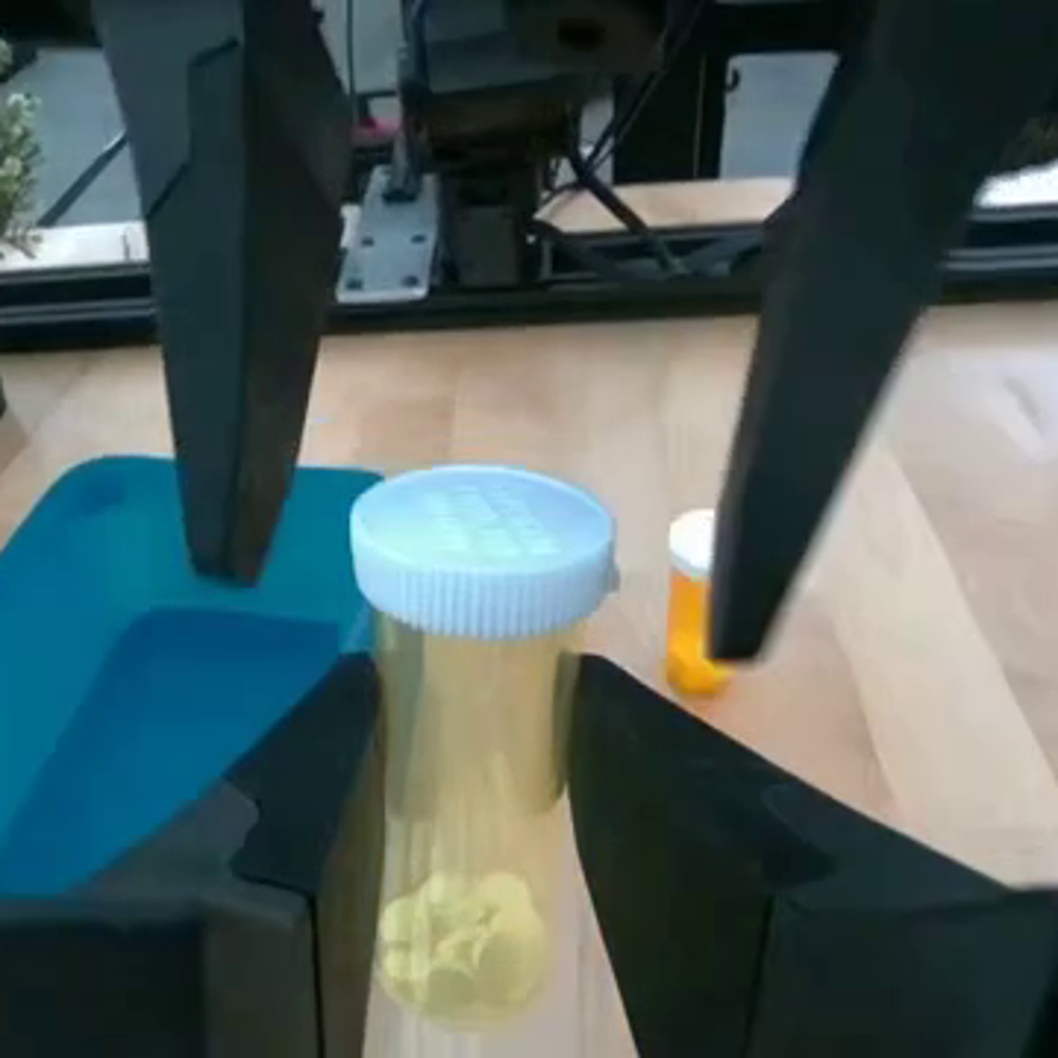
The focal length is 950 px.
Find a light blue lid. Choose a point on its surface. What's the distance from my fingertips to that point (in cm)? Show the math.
Where the fingertips would meet: pixel (480, 704), depth: about 11.0 cm
Light blue lid: pixel (480, 539), depth: about 8.8 cm
Forward = object depth - fingertip depth = 8.8 - 11.0 = -2.2 cm
Right of the fingertips: about -0.2 cm
Down from the fingertips: about -1.9 cm
Total distance = sqrt(forward^2 + right^2 + down^2) = sqrt((-2.2)^2 + (-0.2)^2 + (-1.9)^2) = 2.9 cm
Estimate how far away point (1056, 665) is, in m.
0.307
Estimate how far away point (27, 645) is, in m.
0.314
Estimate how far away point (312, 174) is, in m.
0.111
